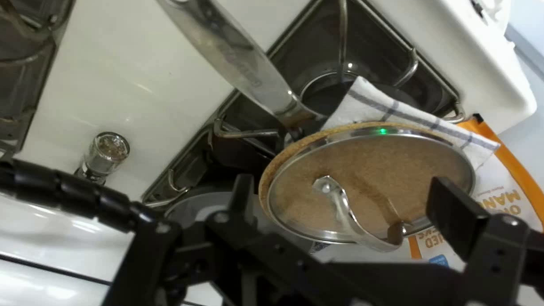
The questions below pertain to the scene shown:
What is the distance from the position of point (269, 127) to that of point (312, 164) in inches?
7.37

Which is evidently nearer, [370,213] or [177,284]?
[177,284]

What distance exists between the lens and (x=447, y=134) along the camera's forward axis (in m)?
0.227

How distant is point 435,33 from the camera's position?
32.0cm

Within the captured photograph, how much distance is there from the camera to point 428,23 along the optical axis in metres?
0.313

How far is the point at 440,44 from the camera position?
1.072 feet

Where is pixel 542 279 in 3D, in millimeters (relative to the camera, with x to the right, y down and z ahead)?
(94, 44, 112)

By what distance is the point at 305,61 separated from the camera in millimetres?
359

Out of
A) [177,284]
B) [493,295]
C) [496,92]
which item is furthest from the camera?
[496,92]

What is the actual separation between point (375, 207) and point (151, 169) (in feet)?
1.058

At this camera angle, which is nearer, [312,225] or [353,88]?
[353,88]

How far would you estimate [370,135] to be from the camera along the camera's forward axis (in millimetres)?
223

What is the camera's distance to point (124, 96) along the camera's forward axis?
38.7cm

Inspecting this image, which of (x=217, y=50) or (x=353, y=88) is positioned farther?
(x=353, y=88)

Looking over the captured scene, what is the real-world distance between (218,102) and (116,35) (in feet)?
0.411

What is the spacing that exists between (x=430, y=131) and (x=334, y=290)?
18.5cm

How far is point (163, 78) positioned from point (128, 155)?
0.469ft

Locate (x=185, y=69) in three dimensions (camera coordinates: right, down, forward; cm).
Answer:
(-9.5, -9.2, 36.0)

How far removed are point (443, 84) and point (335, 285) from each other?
13.76 inches

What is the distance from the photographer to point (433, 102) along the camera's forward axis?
376mm

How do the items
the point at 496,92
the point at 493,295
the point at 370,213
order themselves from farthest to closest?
the point at 496,92, the point at 370,213, the point at 493,295

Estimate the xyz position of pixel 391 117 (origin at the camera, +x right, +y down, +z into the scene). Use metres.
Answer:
(0.084, -0.025, 0.226)

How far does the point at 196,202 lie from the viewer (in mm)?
389
